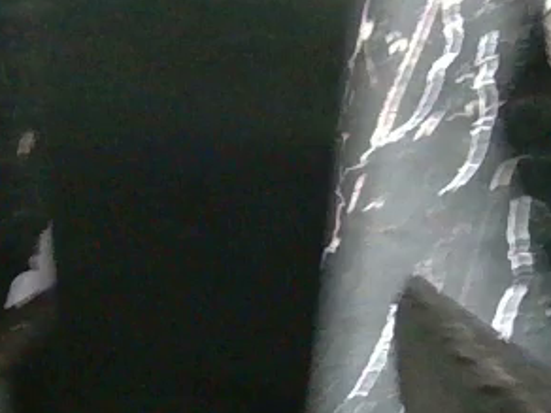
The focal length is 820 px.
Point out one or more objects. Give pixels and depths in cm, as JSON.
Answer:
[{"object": "black block", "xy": [183, 231], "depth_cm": 10.0}]

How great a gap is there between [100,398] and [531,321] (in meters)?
0.064

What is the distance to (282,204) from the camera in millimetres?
100

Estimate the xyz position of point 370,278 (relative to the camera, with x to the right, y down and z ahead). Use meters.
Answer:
(0.023, 0.017, 0.201)

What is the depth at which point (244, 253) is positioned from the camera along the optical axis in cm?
10.3

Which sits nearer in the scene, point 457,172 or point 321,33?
point 321,33

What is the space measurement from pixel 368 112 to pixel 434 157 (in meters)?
0.028

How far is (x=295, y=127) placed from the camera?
96 millimetres

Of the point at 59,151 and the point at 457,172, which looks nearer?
the point at 59,151

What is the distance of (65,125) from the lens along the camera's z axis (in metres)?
0.092

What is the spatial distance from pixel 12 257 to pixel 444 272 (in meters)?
0.121

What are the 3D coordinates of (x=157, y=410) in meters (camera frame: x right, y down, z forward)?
(-0.016, 0.028, 0.111)

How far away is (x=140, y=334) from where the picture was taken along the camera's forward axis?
0.106 m

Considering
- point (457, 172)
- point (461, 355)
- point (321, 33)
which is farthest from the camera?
point (457, 172)

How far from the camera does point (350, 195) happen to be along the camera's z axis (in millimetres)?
186

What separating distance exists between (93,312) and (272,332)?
0.077ft

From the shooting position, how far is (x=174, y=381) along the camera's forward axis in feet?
0.360

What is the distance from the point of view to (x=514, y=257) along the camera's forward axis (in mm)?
239
